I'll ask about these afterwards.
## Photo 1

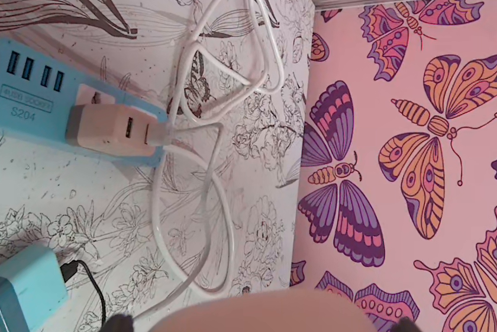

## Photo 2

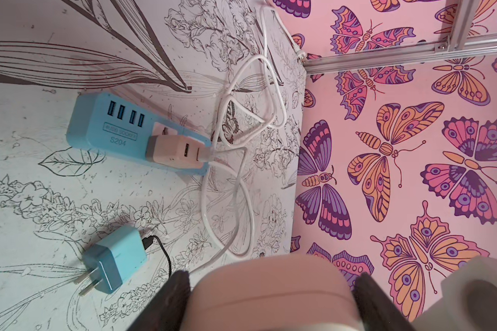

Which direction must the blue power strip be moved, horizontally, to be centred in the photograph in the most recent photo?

right

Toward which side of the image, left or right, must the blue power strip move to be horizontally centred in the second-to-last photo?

right

